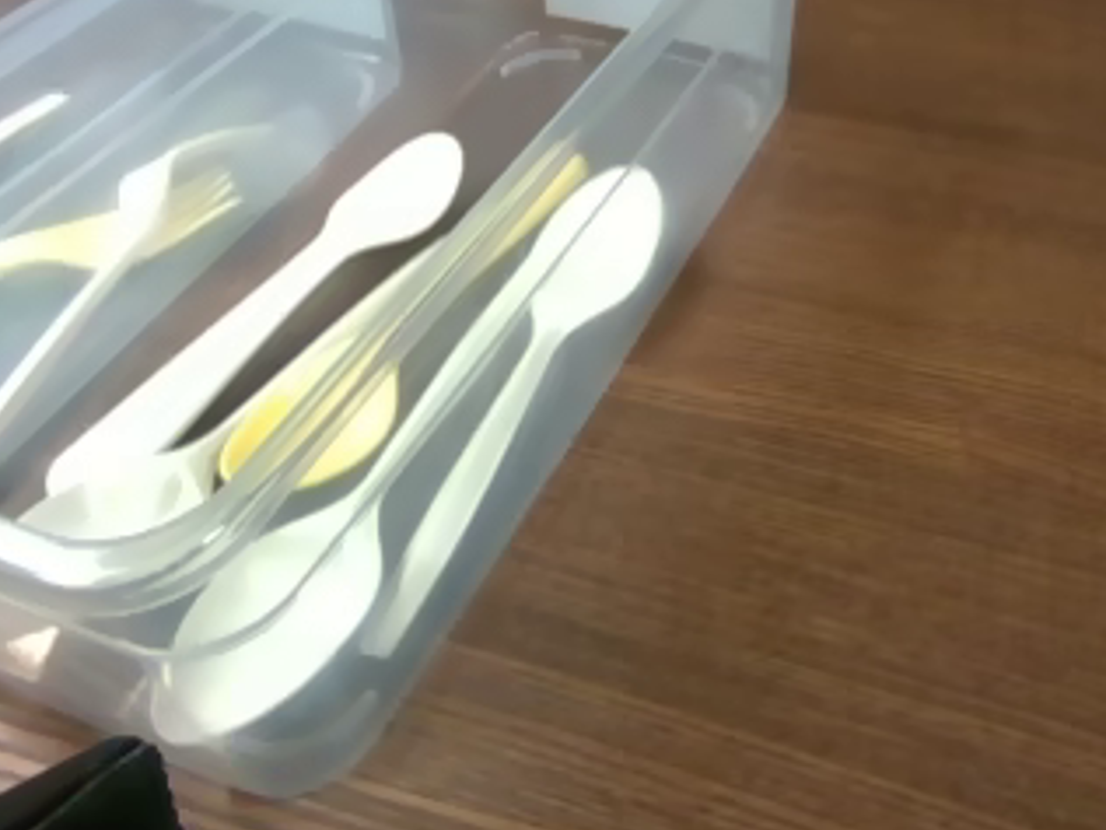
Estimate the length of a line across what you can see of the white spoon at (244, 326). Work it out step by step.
Actual size ≈ 15.9 cm
Edge pixels: (50, 488), (460, 149)
Size in pixels = √((460 - 50)² + (488 - 149)²) = 532 px
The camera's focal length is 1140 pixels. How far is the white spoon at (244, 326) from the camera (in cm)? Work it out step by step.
Distance = focal length × actual size / size in pixels = 1140 × 15.9 / 532 = 34.1 cm
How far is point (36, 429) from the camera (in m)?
0.302
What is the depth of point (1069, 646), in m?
0.258
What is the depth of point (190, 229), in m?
0.339
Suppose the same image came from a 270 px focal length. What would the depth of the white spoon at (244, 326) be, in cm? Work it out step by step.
Distance = focal length × actual size / size in pixels = 270 × 15.9 / 532 = 8.1 cm
